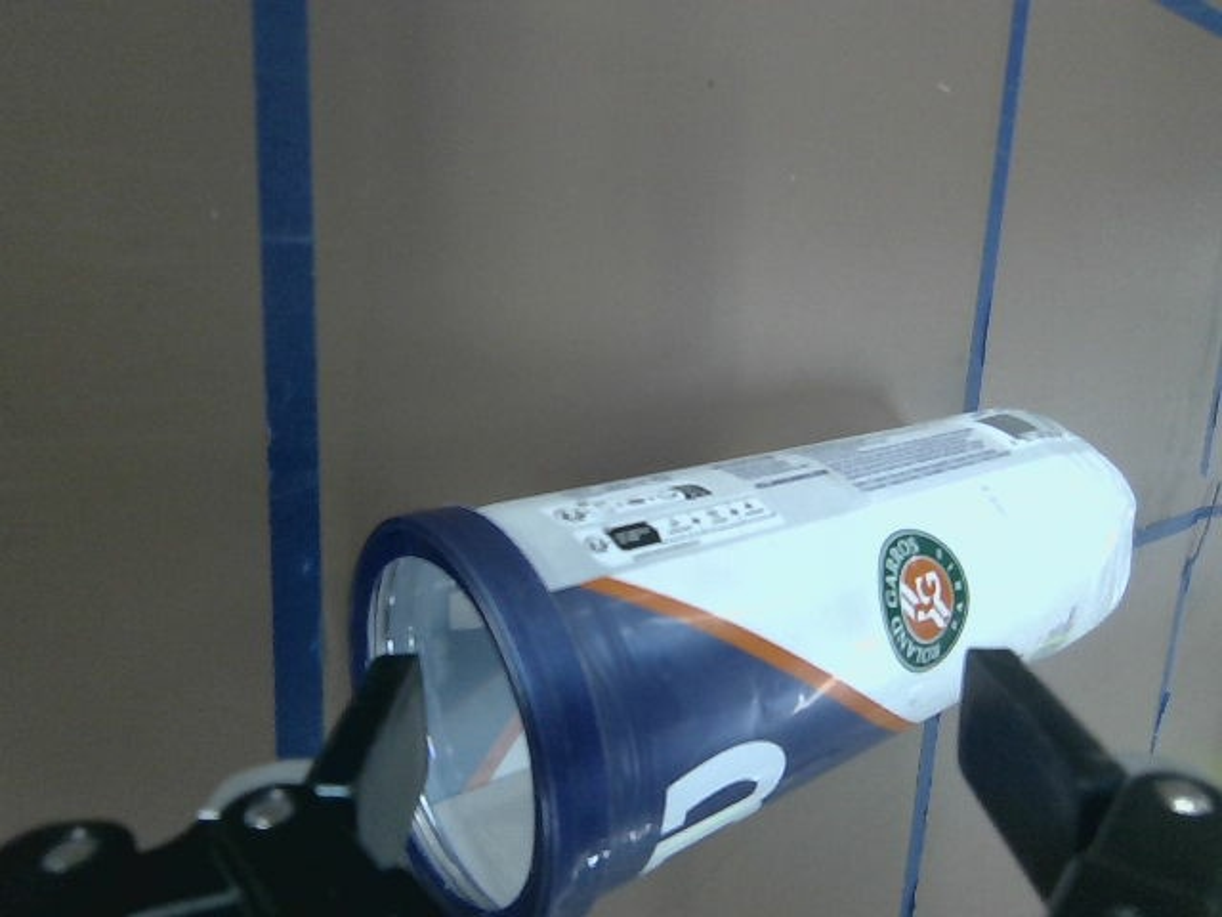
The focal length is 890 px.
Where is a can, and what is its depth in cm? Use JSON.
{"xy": [655, 650], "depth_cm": 14.9}
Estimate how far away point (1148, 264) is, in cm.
40.2
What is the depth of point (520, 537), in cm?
15.4
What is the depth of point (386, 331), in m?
0.19
